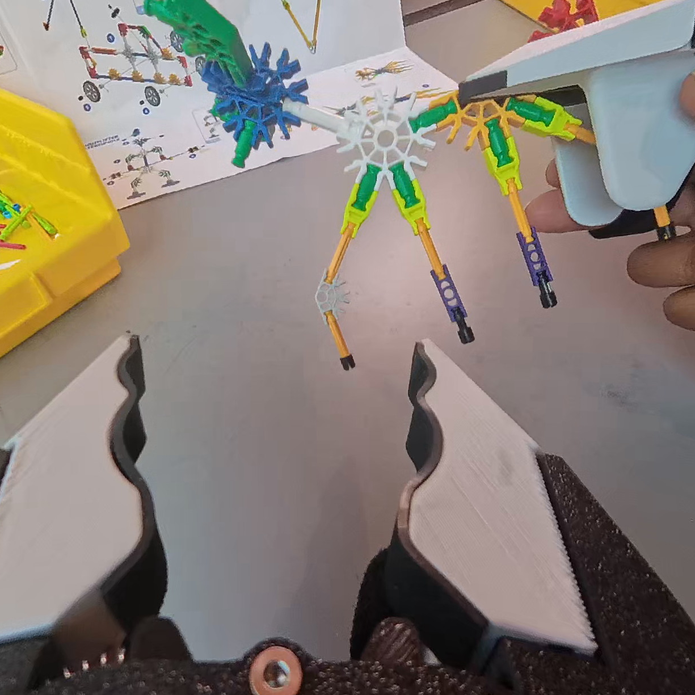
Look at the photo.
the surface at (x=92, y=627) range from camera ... 2 inches
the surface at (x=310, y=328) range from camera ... 11 inches
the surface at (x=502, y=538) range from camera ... 3 inches
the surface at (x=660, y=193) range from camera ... 7 inches
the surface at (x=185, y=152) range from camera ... 17 inches
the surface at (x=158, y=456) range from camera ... 9 inches
